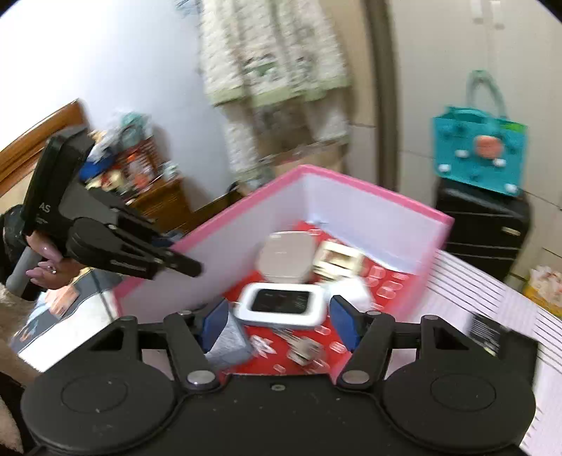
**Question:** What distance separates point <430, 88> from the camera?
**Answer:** Somewhere near 67.5 centimetres.

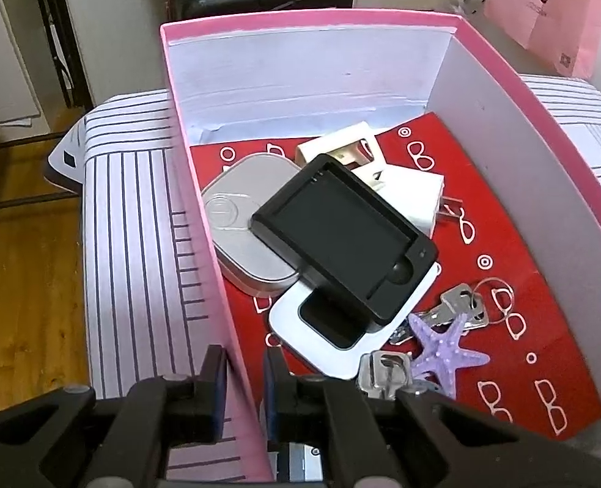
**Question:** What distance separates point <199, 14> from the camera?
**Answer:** Somewhere near 73.8 centimetres.

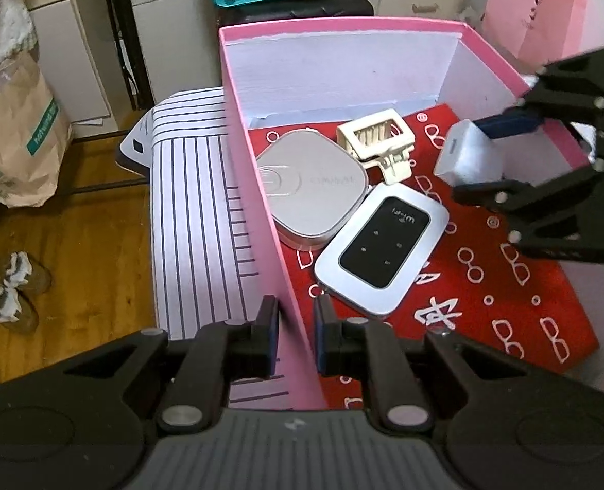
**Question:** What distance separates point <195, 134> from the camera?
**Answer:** Somewhere near 32.1 centimetres.

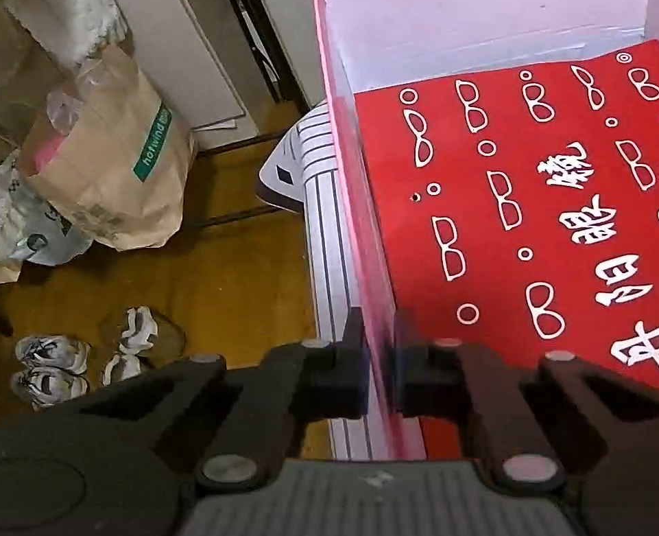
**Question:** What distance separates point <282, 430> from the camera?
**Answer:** Somewhere near 7.2 centimetres.

